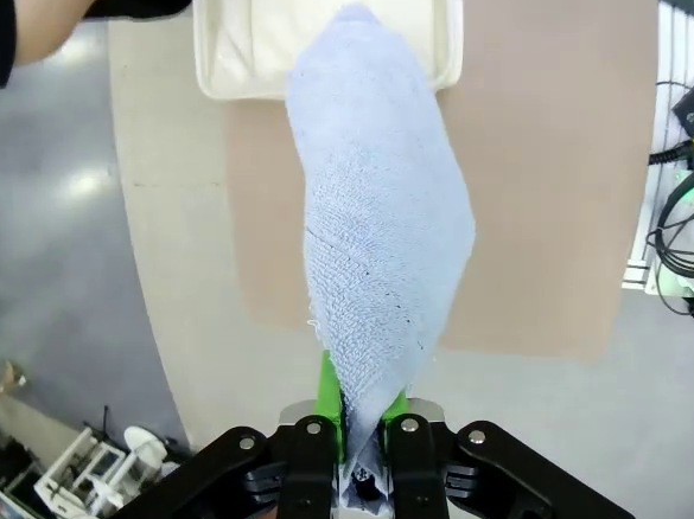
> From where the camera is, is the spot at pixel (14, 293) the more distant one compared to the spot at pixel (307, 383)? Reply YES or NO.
YES
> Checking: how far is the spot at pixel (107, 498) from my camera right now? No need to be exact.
In camera coordinates, the spot at pixel (107, 498) has a depth of 2.0 m.
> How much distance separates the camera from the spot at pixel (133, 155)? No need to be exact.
From the viewpoint of this photo, the spot at pixel (133, 155) is 1.7 m away.
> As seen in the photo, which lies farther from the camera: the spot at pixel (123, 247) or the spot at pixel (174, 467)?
Between the spot at pixel (123, 247) and the spot at pixel (174, 467), the object deeper in the scene is the spot at pixel (174, 467).
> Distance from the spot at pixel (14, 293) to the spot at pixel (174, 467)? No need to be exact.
Going straight from the spot at pixel (174, 467) to the spot at pixel (14, 293) covers 1.6 m.
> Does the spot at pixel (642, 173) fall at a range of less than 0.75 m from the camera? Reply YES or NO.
YES
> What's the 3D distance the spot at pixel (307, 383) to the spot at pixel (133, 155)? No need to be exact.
A string stretched from the spot at pixel (307, 383) to the spot at pixel (133, 155) would measure 1.3 m.
